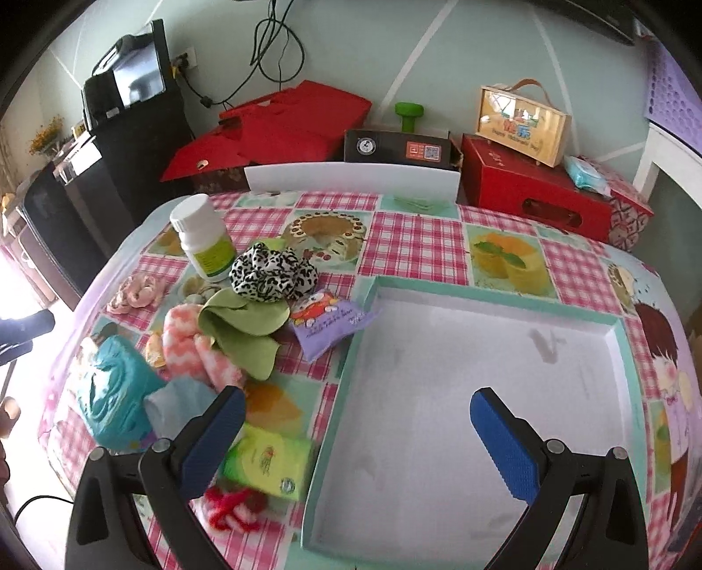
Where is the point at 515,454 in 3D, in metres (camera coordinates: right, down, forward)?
(0.049, 0.045, 0.064)

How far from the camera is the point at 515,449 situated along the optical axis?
6.5 centimetres

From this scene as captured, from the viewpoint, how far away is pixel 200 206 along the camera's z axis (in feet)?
0.751

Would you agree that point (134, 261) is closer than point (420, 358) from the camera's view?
No

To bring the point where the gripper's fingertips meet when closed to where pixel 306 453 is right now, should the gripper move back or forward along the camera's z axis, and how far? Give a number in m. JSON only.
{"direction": "forward", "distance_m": 0.031}

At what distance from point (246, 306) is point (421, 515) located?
0.781 ft

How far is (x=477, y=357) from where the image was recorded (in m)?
0.217

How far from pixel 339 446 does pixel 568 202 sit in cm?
55.6

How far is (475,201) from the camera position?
43.5 centimetres

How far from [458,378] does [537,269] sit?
0.193 metres

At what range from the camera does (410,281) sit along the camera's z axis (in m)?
0.239

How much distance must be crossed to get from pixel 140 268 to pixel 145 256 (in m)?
0.027

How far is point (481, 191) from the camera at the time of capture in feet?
1.340

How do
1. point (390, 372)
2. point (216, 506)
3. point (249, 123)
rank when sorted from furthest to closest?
point (249, 123)
point (390, 372)
point (216, 506)

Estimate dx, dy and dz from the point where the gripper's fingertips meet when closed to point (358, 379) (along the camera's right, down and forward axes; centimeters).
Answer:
(0.1, 2.0, 8.4)

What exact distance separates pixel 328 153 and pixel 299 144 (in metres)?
0.057

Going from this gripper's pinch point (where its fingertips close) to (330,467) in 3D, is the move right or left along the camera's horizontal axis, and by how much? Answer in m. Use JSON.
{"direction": "left", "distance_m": 0.020}

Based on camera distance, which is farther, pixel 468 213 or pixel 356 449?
pixel 468 213

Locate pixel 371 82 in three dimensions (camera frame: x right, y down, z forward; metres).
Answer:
(0.039, -0.568, 0.497)

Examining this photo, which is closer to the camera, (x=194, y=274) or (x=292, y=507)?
(x=292, y=507)

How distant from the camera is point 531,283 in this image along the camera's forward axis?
268mm

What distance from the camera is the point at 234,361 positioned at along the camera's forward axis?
0.618 feet

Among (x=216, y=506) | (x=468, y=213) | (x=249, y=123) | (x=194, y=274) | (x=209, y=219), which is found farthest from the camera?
(x=249, y=123)

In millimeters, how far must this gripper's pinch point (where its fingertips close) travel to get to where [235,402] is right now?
60

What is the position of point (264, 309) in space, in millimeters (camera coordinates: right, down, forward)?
(-90, 1, 257)

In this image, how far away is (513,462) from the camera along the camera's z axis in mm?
64

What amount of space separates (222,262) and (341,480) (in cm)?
25.8
